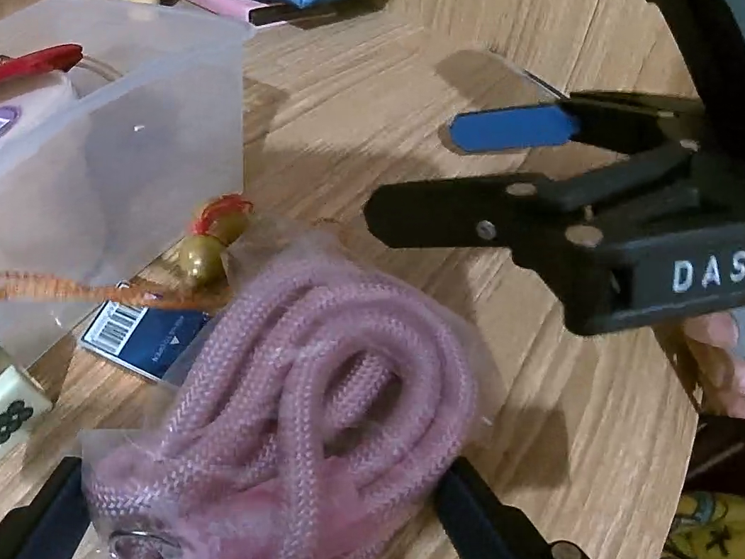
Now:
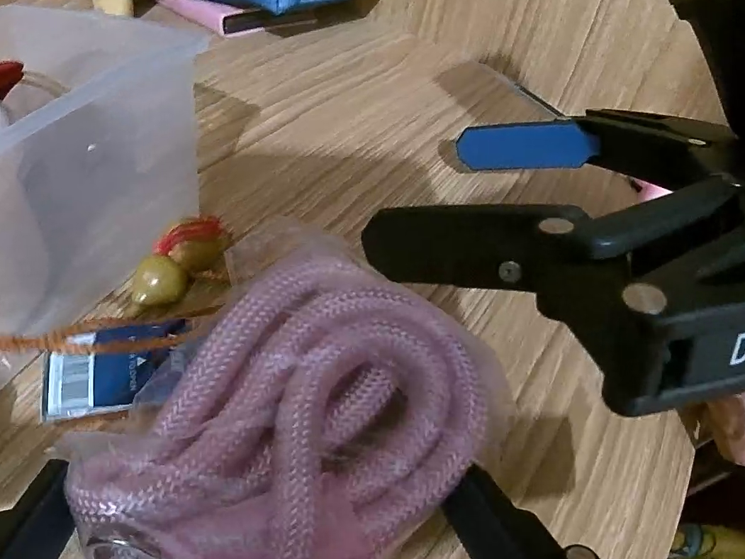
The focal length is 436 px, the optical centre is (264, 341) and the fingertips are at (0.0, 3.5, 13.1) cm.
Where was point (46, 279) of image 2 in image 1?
[103, 239]
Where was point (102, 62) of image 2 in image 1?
[150, 49]
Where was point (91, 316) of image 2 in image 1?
[143, 275]
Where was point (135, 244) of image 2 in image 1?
[180, 215]
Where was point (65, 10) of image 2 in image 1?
[115, 2]
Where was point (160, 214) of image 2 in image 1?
[206, 185]
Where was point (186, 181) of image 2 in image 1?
[232, 158]
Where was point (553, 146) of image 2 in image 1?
[538, 127]
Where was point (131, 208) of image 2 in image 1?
[177, 183]
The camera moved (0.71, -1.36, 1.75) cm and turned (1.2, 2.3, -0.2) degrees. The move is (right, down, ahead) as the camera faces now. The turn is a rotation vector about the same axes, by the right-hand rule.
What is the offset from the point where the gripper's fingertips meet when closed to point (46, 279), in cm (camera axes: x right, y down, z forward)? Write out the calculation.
In image 1: (103, 239)
Lens distortion: too large to triangulate
Estimated depth ≈ 11.4 cm
Right of the camera ≈ -6.3 cm
Down from the camera ≈ -1.8 cm
From the fingertips = (right, down, depth) − fingertips = (-6.3, -1.8, 11.4) − (0.0, 3.5, 13.1) = (-6.3, -5.3, -1.7) cm
Between the fingers? no
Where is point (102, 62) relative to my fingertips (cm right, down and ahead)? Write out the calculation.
In image 1: (150, 49)
Lens distortion: too large to triangulate
Estimated depth ≈ 13.1 cm
Right of the camera ≈ -6.1 cm
Down from the camera ≈ -10.5 cm
From the fingertips = (right, down, depth) − fingertips = (-6.1, -10.5, 13.1) − (0.0, 3.5, 13.1) = (-6.1, -14.0, 0.0) cm
Between the fingers? no
